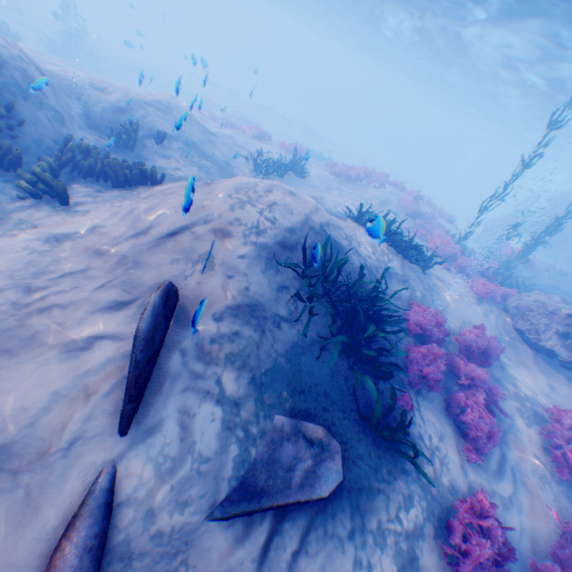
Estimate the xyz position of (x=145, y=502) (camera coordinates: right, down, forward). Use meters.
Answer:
(-1.46, 2.25, 2.97)

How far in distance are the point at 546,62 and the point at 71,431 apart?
29.7 metres

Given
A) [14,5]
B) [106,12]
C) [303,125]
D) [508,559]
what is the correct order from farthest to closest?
1. [106,12]
2. [303,125]
3. [14,5]
4. [508,559]

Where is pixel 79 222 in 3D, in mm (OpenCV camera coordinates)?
(-4105, -1273, 5699)

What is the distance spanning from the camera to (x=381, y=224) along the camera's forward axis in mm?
4008

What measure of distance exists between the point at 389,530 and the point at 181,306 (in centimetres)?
425

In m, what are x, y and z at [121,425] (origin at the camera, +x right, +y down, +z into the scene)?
(-1.81, 1.54, 3.15)

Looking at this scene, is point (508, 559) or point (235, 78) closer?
point (508, 559)

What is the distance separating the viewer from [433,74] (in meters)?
36.4

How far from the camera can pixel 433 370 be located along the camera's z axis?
5.82m

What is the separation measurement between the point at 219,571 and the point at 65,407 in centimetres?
239

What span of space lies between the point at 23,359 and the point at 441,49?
36898 millimetres

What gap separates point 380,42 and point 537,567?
4643 cm

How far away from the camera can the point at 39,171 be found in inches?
235

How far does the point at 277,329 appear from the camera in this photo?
4703 mm

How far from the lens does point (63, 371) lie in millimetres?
3393

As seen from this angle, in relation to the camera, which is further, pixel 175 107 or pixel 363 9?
pixel 363 9

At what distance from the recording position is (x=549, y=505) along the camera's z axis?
566 centimetres

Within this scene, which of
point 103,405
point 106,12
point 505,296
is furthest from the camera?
point 106,12

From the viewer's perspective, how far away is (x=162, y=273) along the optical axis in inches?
181

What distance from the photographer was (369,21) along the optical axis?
97.3ft

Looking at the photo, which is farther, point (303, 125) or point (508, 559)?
point (303, 125)

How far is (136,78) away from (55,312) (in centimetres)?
3508
